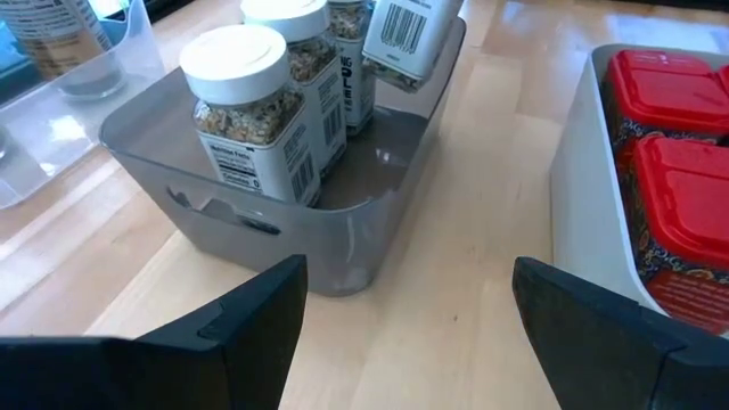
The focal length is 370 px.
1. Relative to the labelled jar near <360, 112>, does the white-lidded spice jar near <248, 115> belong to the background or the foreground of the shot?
The foreground.
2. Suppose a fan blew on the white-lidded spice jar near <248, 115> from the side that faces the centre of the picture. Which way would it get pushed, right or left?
Left.
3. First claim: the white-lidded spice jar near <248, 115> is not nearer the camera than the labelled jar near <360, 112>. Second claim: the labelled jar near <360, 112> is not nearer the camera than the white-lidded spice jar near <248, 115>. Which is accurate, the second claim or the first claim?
The second claim.
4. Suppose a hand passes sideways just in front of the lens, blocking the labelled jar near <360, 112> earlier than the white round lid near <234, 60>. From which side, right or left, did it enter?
Right.
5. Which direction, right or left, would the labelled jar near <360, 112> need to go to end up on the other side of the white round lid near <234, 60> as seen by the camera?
Left.
